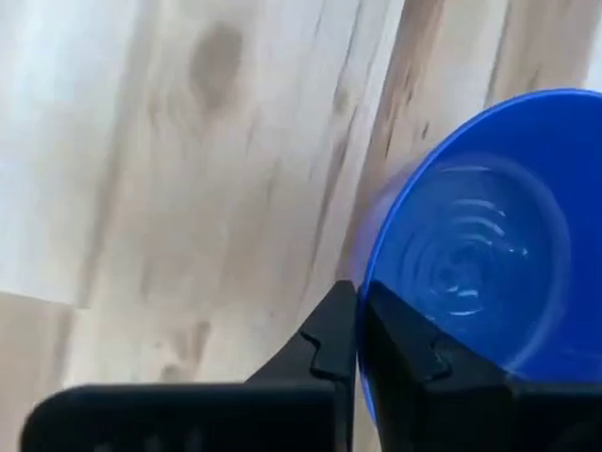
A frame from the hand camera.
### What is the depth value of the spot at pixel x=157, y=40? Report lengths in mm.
146 mm.

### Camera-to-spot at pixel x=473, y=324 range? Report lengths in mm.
150 mm.

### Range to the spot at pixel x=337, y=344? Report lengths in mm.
68 mm.

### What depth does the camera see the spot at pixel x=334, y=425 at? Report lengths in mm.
35 mm.

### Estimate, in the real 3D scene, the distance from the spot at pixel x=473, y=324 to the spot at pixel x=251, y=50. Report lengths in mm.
132 mm.

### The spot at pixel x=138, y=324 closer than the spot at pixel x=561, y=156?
No.

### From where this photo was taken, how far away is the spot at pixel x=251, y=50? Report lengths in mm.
151 mm.

